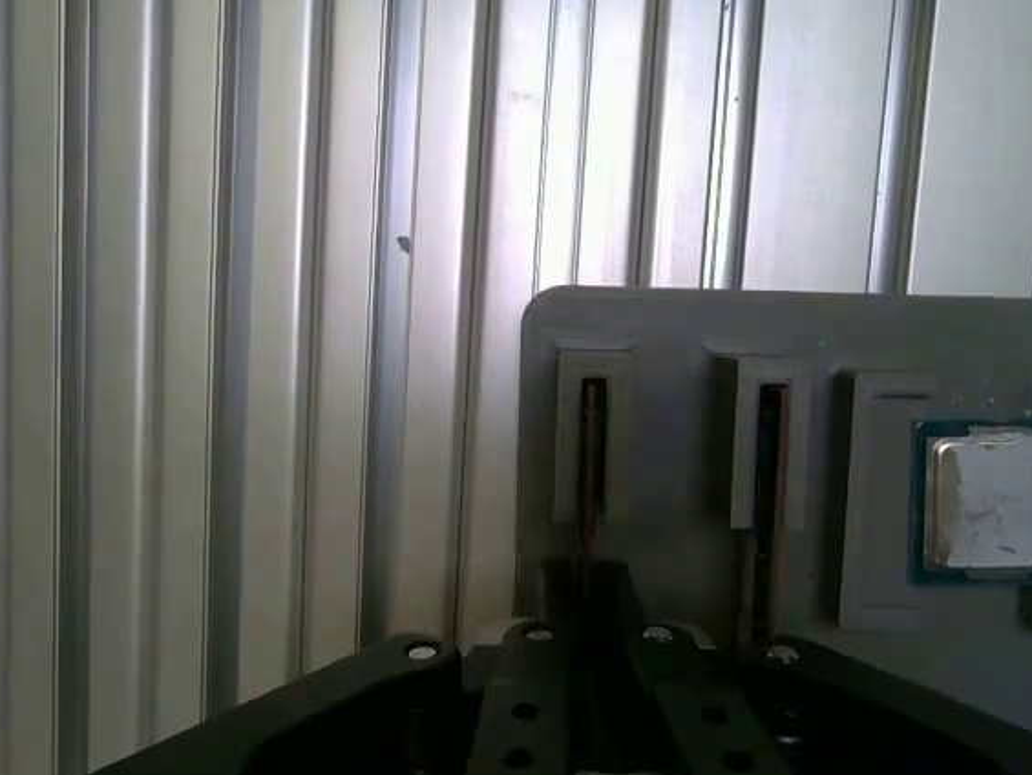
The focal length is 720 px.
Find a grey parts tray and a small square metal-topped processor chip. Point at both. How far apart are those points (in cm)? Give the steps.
Grey parts tray: at (864, 370), depth ≈ 15.9 cm
Small square metal-topped processor chip: at (994, 487), depth ≈ 15.3 cm
Offset across the image ≈ 3.6 cm
Depth offset = 15.9 - 15.3 = 0.6 cm
Distance = √(offset across the image² + depth offset²) = √(3.6² + 0.6²) = 3.6 cm
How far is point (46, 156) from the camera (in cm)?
17.5
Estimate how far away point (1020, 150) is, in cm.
16.6
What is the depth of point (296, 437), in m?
0.179
